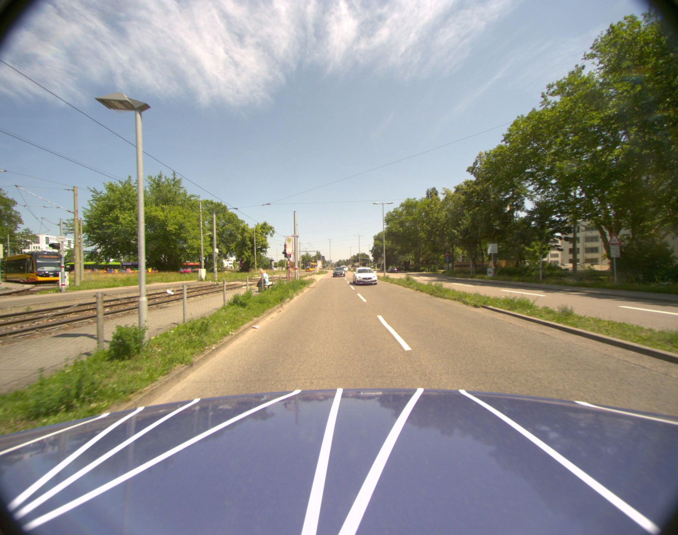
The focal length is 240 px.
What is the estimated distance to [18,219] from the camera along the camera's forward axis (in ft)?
168

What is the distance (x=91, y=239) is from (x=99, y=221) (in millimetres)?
5210

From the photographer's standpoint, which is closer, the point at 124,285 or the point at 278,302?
the point at 278,302

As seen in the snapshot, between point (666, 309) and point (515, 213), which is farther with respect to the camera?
point (515, 213)

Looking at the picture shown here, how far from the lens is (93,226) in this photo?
43.4 metres

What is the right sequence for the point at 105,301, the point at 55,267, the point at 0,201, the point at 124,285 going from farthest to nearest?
the point at 0,201 → the point at 55,267 → the point at 124,285 → the point at 105,301

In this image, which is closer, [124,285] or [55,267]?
[124,285]

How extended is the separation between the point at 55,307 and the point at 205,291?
291 inches

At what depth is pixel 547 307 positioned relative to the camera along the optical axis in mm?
8351

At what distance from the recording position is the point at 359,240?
55.3 m

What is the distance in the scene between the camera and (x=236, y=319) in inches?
266

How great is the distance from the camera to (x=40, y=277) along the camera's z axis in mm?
24391

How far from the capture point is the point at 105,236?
42.3 metres

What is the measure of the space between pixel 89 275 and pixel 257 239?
3071 centimetres

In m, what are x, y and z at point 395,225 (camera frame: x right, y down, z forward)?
(13.78, -11.31, 59.73)

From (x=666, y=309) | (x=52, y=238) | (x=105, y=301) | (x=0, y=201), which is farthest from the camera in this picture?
(x=0, y=201)

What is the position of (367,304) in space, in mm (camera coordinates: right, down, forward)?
(1117, 1422, 9888)

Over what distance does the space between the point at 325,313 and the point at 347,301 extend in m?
2.52

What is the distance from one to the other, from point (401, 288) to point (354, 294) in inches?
164

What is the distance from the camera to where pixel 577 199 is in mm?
17885

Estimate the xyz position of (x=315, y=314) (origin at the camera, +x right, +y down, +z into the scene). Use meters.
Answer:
(-0.88, 1.59, 8.52)

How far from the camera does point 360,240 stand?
5533cm

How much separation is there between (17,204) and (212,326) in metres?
79.3
